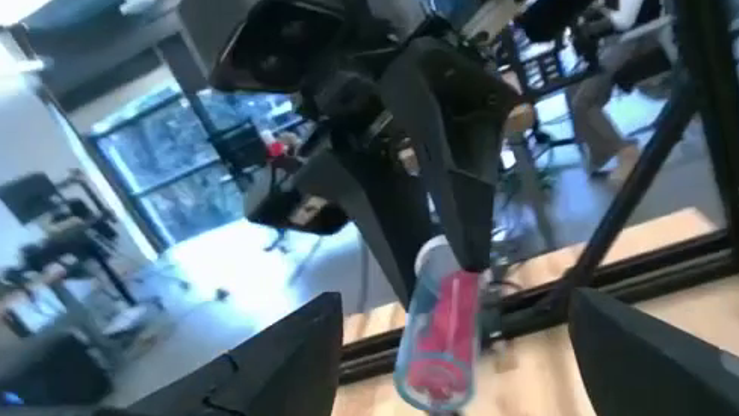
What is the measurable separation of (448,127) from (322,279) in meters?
3.345

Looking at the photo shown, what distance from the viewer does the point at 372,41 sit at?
0.652 ft

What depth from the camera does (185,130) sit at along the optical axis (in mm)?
4804

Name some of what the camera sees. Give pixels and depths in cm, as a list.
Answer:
- vial (440, 335): 13.3 cm

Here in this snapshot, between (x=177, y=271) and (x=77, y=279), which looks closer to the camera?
(x=77, y=279)

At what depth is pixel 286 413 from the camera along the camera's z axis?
0.072 meters

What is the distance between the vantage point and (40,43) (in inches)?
184.61

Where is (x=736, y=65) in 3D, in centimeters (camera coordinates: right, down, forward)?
(35.8, -13.9, 45.1)

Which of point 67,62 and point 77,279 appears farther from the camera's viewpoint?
point 67,62

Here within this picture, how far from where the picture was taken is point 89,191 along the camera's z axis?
4597 mm

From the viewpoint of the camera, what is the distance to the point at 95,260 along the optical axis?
171.05 inches

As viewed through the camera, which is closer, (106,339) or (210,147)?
(106,339)

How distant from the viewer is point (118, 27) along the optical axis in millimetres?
4615

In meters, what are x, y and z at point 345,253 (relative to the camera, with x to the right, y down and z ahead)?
(-0.175, 0.348, 3.751)

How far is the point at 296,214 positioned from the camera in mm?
254

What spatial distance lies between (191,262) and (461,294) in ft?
17.420

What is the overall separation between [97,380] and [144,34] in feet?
9.827

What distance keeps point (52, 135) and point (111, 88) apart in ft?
2.150
